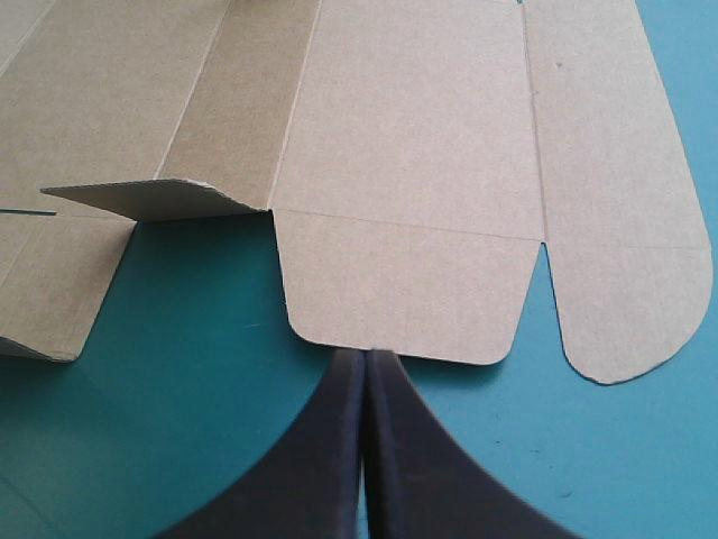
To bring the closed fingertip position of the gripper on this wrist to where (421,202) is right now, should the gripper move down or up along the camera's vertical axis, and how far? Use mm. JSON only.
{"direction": "up", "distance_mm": 57}

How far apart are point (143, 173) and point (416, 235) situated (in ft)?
0.604

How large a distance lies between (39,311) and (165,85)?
0.615 feet

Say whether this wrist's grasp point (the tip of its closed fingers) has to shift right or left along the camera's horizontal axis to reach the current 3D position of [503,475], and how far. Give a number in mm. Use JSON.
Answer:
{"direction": "right", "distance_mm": 65}

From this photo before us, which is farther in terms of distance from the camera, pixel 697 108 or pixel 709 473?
pixel 697 108

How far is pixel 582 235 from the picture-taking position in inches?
12.90

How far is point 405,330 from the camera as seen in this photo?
29.2 cm

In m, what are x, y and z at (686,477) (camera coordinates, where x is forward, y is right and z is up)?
(0.252, 0.148, -0.106)

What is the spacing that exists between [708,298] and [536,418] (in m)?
0.123

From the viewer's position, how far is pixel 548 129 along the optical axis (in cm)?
37.6

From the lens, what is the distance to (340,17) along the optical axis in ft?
1.475

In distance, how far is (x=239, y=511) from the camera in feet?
0.209

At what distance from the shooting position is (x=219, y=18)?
0.455 m

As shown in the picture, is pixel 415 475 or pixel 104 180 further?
pixel 104 180

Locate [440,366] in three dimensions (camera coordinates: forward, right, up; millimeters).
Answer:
(285, 42, -63)

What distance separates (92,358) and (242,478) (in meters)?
0.257

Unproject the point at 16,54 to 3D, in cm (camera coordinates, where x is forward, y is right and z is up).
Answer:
(43.9, -26.8, 14.8)

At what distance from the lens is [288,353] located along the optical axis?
0.291 meters

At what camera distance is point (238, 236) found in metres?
0.336

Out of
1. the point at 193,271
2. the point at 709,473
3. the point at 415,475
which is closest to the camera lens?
the point at 415,475

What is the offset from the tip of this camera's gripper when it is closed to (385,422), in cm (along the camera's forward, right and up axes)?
(-3.4, 0.3, 0.4)

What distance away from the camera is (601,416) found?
0.268m

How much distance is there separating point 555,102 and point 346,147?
0.499 feet

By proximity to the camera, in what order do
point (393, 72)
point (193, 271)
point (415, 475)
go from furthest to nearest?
point (393, 72), point (193, 271), point (415, 475)

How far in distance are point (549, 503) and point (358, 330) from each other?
118mm

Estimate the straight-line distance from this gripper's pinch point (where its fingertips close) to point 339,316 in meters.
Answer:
0.176
